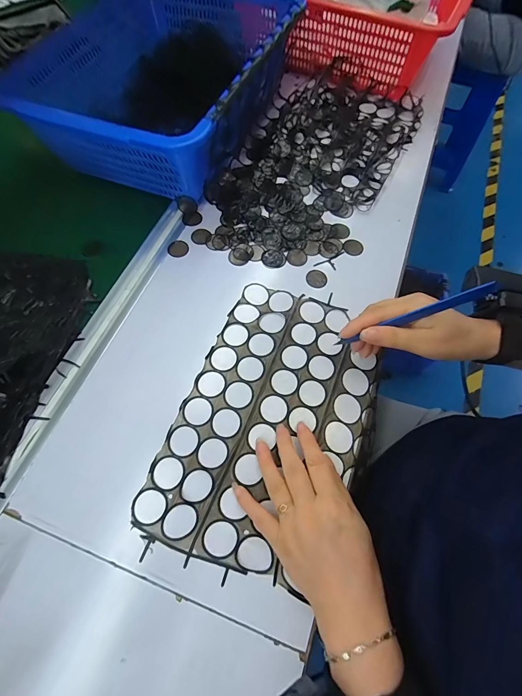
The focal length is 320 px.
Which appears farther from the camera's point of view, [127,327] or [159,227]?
[159,227]

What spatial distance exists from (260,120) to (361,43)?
0.645 feet

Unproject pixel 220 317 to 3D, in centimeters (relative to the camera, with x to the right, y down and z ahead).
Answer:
(-4.9, -3.7, 39.4)

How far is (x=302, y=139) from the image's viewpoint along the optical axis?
1.725ft

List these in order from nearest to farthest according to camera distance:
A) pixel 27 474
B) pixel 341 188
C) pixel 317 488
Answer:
pixel 317 488 < pixel 27 474 < pixel 341 188

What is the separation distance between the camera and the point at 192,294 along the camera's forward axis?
401 millimetres

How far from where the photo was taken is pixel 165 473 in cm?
32.1

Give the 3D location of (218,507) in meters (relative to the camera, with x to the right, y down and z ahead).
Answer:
(-0.041, 0.154, 0.312)

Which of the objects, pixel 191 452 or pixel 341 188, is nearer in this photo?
pixel 191 452

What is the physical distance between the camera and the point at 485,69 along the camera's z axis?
44.95 inches

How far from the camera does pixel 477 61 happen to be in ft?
3.655

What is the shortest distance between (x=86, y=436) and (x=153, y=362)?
100mm

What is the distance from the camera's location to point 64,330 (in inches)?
15.18

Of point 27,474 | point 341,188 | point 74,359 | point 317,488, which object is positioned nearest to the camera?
point 317,488

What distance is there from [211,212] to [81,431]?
32.8 cm

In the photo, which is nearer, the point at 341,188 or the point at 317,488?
the point at 317,488

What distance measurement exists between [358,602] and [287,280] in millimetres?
333

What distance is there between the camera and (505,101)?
5.938 feet

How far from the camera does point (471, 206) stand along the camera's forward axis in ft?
4.873

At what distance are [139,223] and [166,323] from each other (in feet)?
1.301

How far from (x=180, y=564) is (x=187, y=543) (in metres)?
0.018

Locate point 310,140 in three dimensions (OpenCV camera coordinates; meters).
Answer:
(0.078, -0.329, 0.513)

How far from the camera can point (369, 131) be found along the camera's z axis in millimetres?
528
